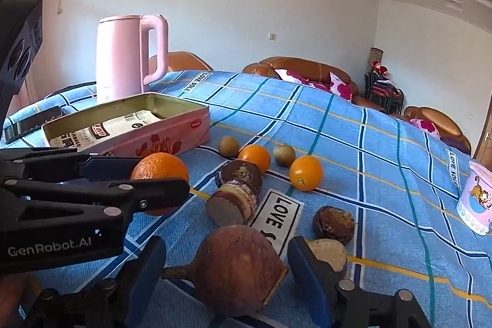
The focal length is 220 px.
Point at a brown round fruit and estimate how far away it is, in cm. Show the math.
Pixel: (283, 154)
Edges: (284, 144), (284, 166)
Size in pixels = 166 - 144 = 22 px
Actual size ≈ 2.6 cm
Depth = focal length × actual size / size in pixels = 220 × 2.6 / 22 = 26.0 cm
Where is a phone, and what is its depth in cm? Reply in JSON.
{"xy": [48, 113], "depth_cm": 36.0}
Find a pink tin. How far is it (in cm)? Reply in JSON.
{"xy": [182, 128], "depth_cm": 24.8}
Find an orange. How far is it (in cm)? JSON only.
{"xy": [305, 172], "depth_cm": 20.3}
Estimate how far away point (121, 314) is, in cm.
5.7
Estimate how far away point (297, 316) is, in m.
0.11
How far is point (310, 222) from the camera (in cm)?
17.9
